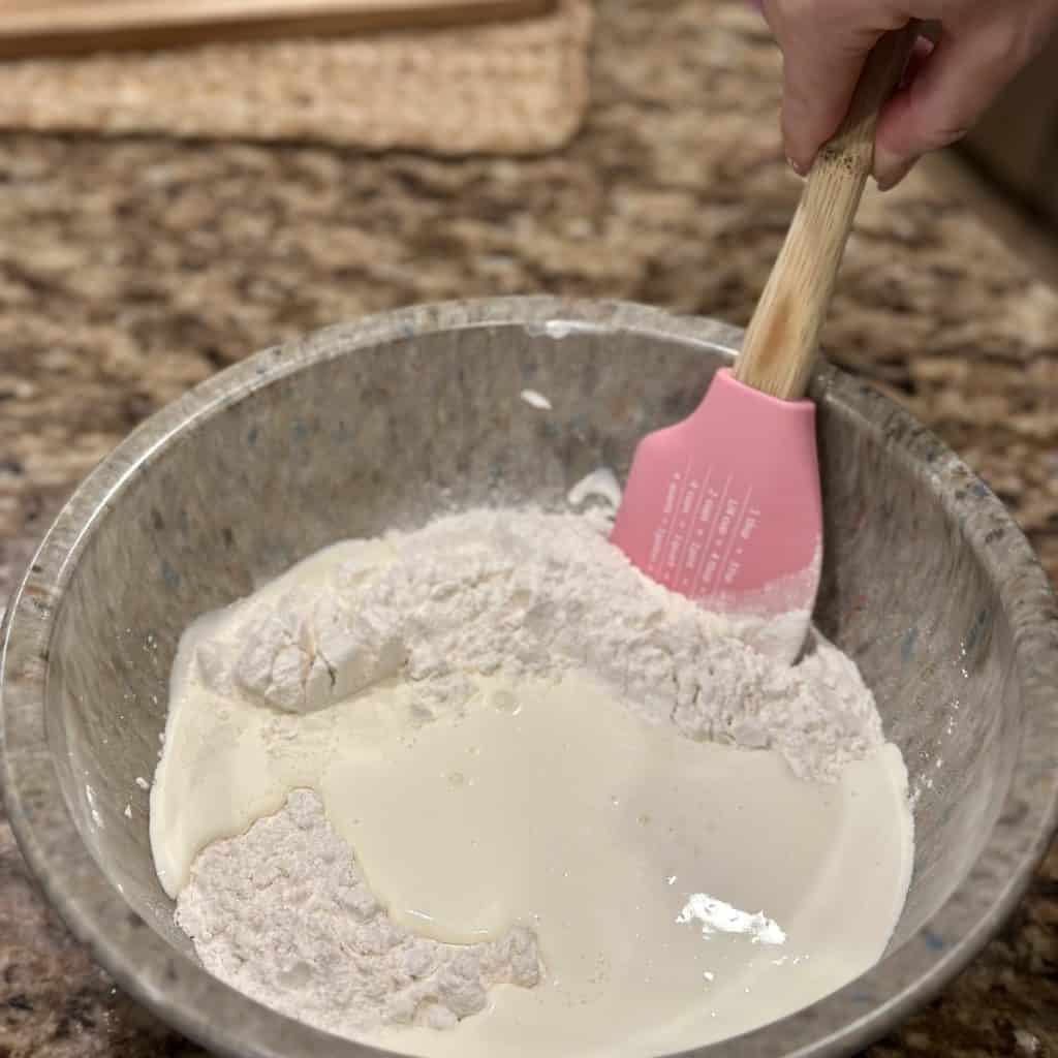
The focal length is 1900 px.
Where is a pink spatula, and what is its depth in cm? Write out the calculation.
Pixel: (758, 422)
Edges: (706, 607), (885, 35)
Apparent size = sqrt((885 - 706)^2 + (607 - 35)^2) = 599 px
Actual size: about 18.5 cm
Depth = focal length * actual size / apparent size = 1900 * 18.5 / 599 = 58.7 cm
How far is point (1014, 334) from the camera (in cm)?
74.1
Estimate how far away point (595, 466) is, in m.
0.639
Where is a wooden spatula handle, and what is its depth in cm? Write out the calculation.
Pixel: (820, 235)
Edges: (763, 391), (912, 23)
Apparent size = sqrt((912 - 763)^2 + (391 - 23)^2) = 397 px
Actual size: about 11.8 cm
Depth = focal length * actual size / apparent size = 1900 * 11.8 / 397 = 56.5 cm
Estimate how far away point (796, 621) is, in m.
0.584
